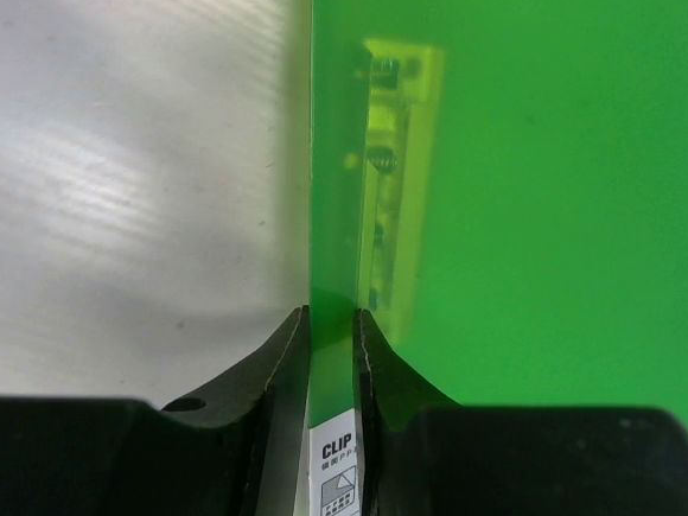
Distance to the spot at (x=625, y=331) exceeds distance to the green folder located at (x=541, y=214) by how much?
3.6 centimeters.
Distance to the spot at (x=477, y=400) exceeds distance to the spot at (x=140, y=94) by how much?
6.3 centimeters.
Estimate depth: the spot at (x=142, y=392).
15.6 centimeters.
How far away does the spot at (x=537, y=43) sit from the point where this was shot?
14.2 centimeters.
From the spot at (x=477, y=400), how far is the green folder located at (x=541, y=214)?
7.9 centimeters.
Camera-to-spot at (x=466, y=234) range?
15.7 centimeters.
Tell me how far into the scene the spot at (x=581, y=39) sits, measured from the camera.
14.6 centimeters.
